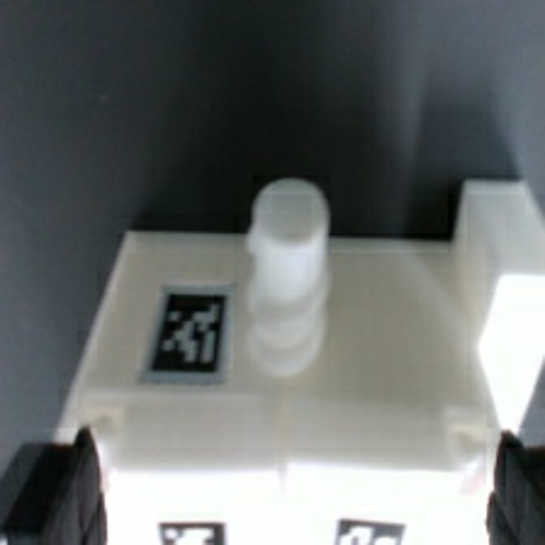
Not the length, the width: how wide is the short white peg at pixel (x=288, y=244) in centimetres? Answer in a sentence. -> The short white peg at pixel (x=288, y=244) has a width of 2.1 cm.
